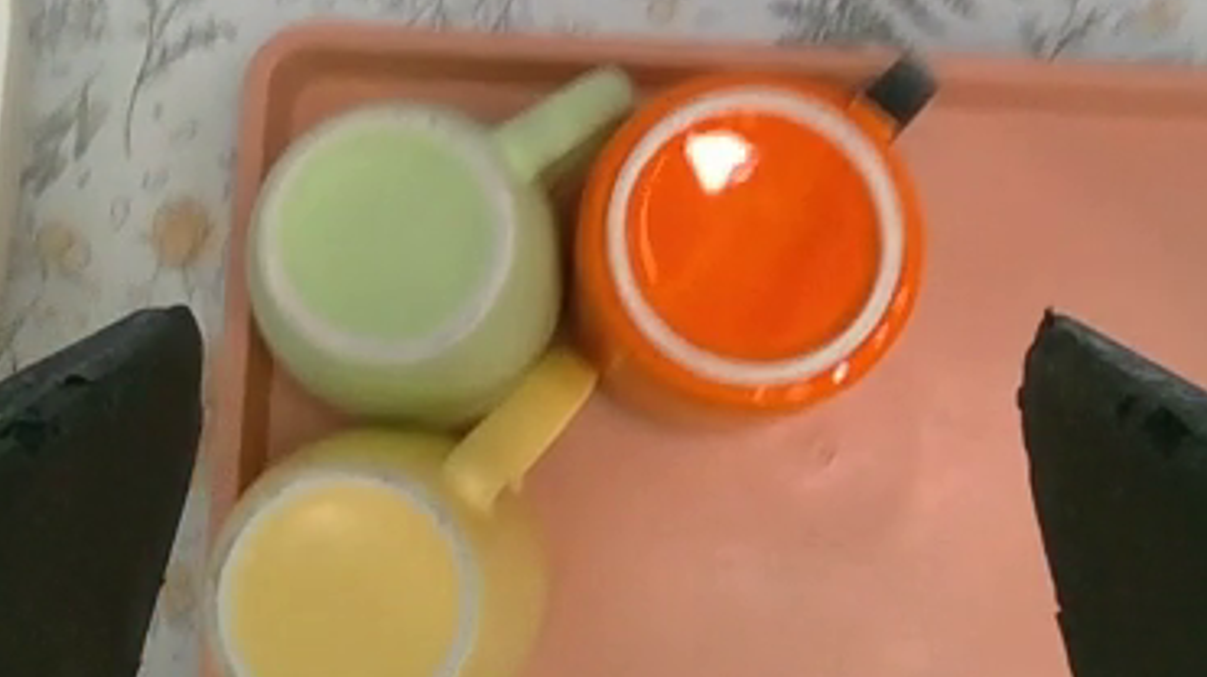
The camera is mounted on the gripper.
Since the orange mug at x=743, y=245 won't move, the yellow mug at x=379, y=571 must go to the right in the image to meet it.
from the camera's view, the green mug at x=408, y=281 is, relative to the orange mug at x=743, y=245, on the left.
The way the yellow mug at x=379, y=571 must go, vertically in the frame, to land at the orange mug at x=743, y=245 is up.
